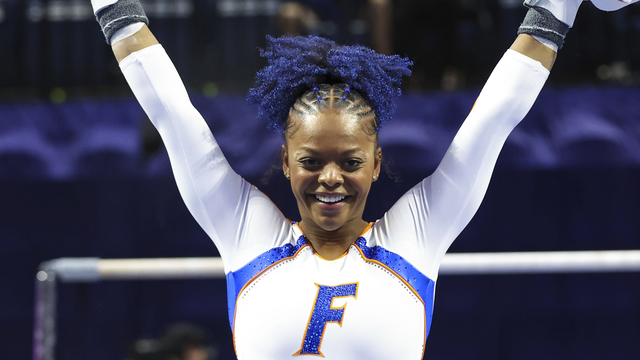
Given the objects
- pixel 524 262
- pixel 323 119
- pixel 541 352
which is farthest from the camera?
pixel 541 352

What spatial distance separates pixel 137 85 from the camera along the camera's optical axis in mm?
3259

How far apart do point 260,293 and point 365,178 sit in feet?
0.99

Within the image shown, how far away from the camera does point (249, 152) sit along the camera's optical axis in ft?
27.1

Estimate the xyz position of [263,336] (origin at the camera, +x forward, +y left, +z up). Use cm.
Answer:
(310, 11, -30)

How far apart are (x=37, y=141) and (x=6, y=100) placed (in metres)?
0.50

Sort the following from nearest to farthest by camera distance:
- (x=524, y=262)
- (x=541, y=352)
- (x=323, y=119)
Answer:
(x=323, y=119), (x=524, y=262), (x=541, y=352)

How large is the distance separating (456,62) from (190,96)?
4.88 feet

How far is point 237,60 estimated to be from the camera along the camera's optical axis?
30.1 feet

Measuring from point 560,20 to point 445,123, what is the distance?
195 inches

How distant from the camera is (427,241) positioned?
3322mm

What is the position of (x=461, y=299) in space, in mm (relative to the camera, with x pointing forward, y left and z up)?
(8329, -721, -611)

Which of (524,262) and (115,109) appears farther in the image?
(115,109)

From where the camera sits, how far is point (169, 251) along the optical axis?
849 centimetres

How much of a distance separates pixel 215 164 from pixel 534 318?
206 inches

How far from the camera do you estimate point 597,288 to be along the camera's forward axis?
8.31 meters

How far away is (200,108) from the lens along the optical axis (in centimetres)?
846

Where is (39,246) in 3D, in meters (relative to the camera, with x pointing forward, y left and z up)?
(8.55, 1.47, -0.35)

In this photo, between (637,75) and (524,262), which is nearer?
(524,262)

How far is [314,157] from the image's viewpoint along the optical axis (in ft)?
10.3

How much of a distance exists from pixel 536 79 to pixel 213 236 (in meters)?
0.74

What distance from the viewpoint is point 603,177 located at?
27.0 ft
